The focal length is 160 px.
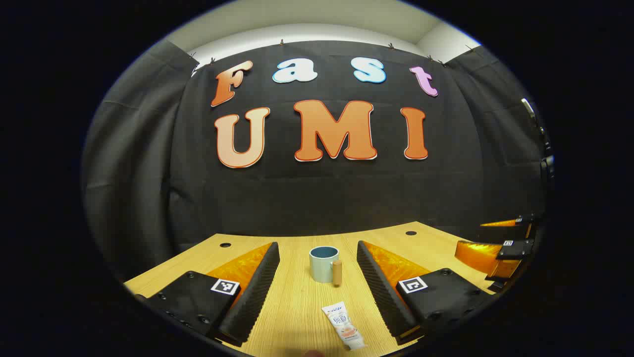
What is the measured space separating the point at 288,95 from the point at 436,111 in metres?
0.882

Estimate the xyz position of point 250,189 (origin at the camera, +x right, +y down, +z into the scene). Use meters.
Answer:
(-0.325, 0.044, 0.732)

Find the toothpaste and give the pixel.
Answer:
[343, 325]

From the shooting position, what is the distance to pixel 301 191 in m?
0.738

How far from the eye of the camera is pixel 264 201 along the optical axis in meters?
0.736

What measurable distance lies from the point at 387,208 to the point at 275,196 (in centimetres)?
56.3

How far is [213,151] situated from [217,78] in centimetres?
62.9

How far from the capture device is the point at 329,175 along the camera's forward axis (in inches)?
29.02

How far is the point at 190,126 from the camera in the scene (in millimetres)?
708

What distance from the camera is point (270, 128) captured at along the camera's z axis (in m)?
0.720

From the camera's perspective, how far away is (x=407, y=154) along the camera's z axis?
27.17 inches

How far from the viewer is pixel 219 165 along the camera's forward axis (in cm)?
72.5

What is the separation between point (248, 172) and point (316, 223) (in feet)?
1.434

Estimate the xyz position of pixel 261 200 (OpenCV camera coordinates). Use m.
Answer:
(-0.268, 0.101, 0.735)

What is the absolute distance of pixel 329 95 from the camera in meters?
0.703
